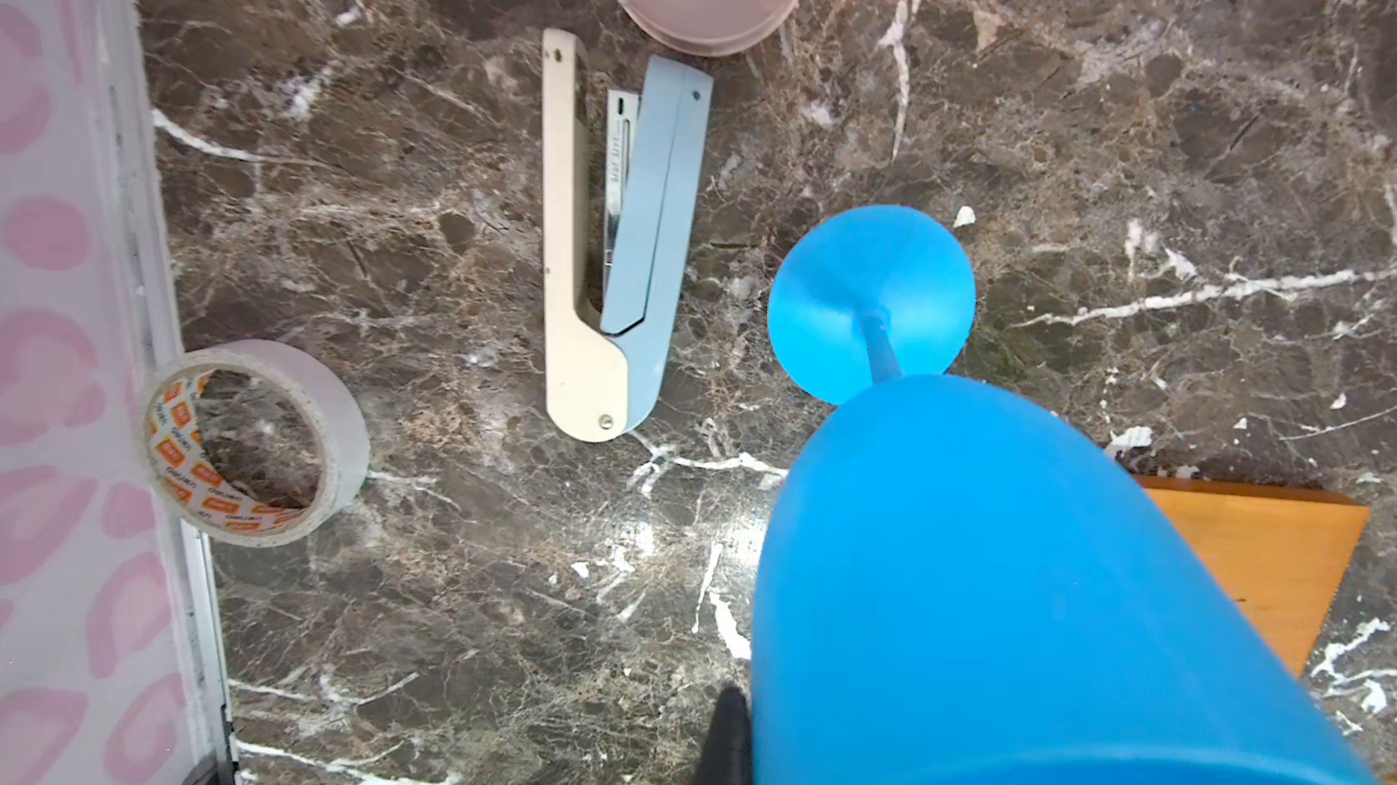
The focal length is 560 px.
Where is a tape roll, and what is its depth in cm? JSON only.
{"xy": [236, 518], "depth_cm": 27.6}
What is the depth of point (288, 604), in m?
0.31
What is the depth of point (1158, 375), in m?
0.29
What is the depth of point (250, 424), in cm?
28.1
